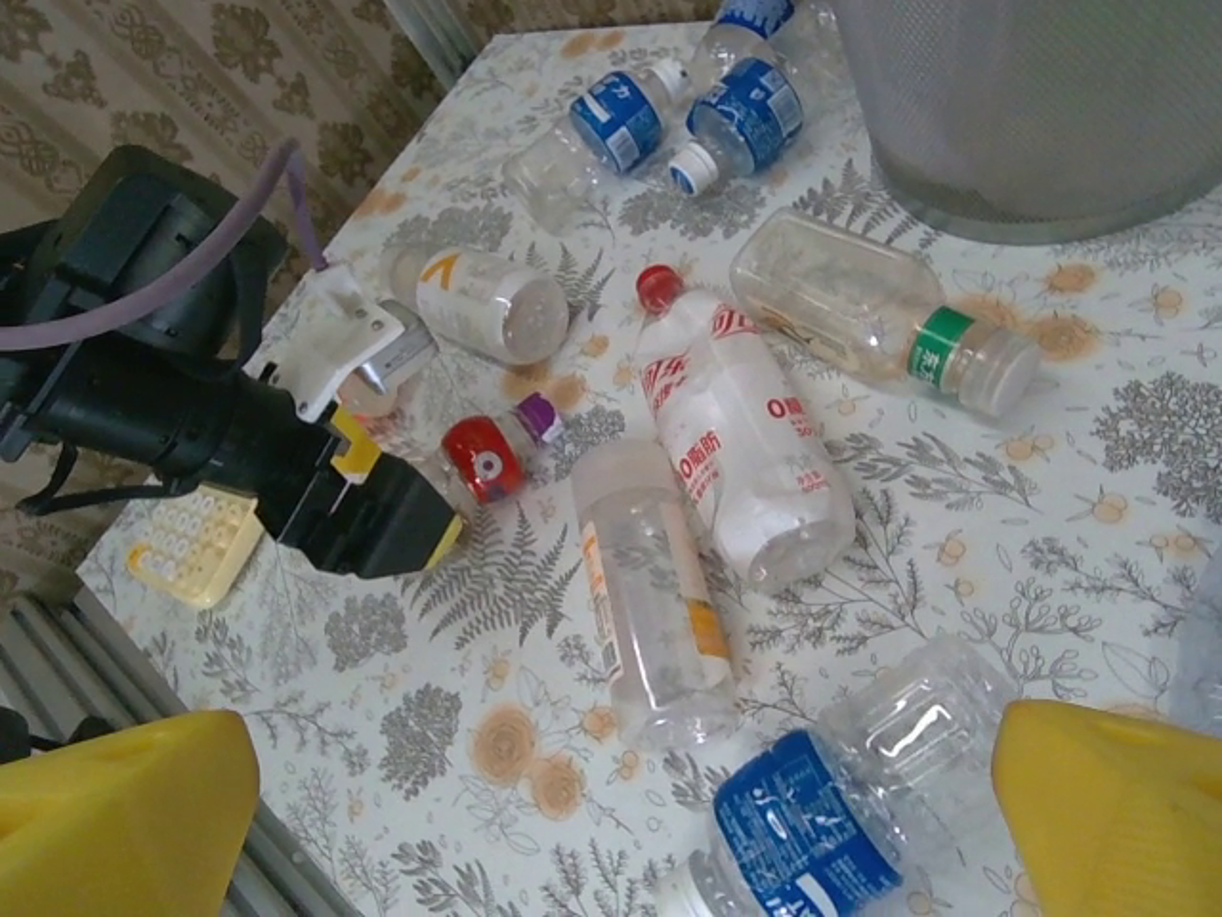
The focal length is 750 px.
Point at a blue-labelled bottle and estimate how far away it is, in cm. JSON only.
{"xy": [821, 831], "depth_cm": 26.5}
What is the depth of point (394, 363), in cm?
38.6
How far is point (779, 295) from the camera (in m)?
0.404
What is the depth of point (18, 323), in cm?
27.4
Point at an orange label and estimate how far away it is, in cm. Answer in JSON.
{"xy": [709, 631], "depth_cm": 34.0}
